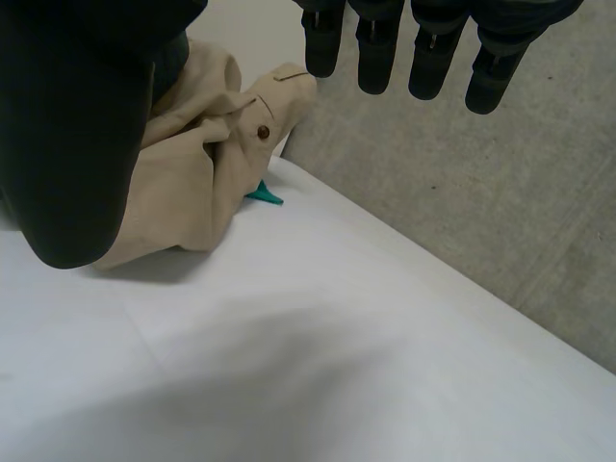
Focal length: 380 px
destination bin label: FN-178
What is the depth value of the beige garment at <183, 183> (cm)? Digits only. 24.6
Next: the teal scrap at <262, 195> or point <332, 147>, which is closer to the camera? teal scrap at <262, 195>
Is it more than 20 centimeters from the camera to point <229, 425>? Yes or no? No.
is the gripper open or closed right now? it looks open
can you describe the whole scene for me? a dark gripper with several finger-like tips reaches in from the top and left over a white surface. a crumpled beige cloth with a small brown button sits at the left, with a bit of teal poking out beside it. past the edge of the white surface there's a plain grey floor.
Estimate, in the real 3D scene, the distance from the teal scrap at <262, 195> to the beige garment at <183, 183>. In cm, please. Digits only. 25.4
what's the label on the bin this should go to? the bin label is FN-178.
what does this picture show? a dark robot gripper over a white table with a bunched-up beige cloth on it.
